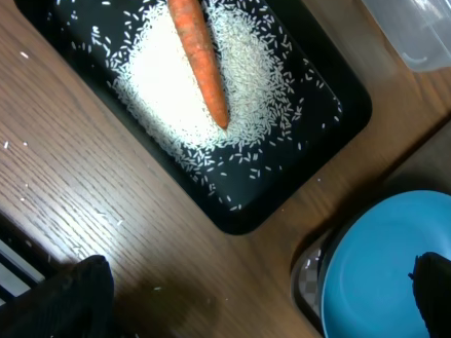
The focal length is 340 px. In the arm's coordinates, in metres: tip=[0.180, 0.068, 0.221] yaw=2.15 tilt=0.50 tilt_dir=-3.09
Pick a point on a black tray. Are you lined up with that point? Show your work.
Black tray: at (336, 105)
Spot straight below the gripper: (195, 181)
Error right in the image ≈ 0.142 m
Error up in the image ≈ 0.076 m
Image right, in the arm's axes = (cos(yaw), sin(yaw)) = (cos(2.15), sin(2.15)) = (-0.547, 0.837)
Image up, in the arm's axes = (-sin(yaw), cos(yaw)) = (-0.837, -0.547)
Move = error right × image right + error up × image up = 0.142 × (-0.547, 0.837) + 0.076 × (-0.837, -0.547) = (-0.141, 0.077) m
Target = tip + move = (0.180, 0.068) + (-0.141, 0.077) = (0.039, 0.145) m
Length of the move = √((-0.141)² + 0.077²) = 0.161 m
Lined up (within 0.02 m)? 0.161 ≥ 0.02, so no
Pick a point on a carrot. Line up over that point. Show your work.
Carrot: at (186, 10)
Spot straight below the gripper: (195, 181)
Error right in the image ≈ -0.010 m
Error up in the image ≈ 0.147 m
Image right, in the arm's axes = (cos(yaw), sin(yaw)) = (cos(2.15), sin(2.15)) = (-0.547, 0.837)
Image up, in the arm's axes = (-sin(yaw), cos(yaw)) = (-0.837, -0.547)
Move = error right × image right + error up × image up = -0.010 × (-0.547, 0.837) + 0.147 × (-0.837, -0.547) = (-0.118, -0.089) m
Target = tip + move = (0.180, 0.068) + (-0.118, -0.089) = (0.062, -0.021) m
Length of the move = √((-0.118)² + (-0.089)²) = 0.148 m
Lined up already (within 0.02 m)? 0.148 ≥ 0.02, so no
